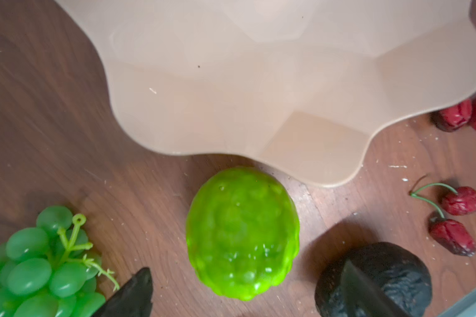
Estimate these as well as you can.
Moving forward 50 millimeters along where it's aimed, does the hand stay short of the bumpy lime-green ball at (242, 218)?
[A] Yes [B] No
B
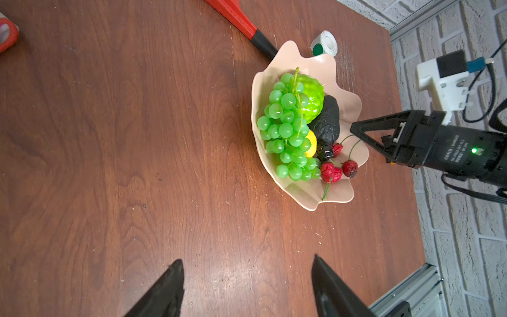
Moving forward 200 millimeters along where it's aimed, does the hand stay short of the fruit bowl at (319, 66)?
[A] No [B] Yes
B
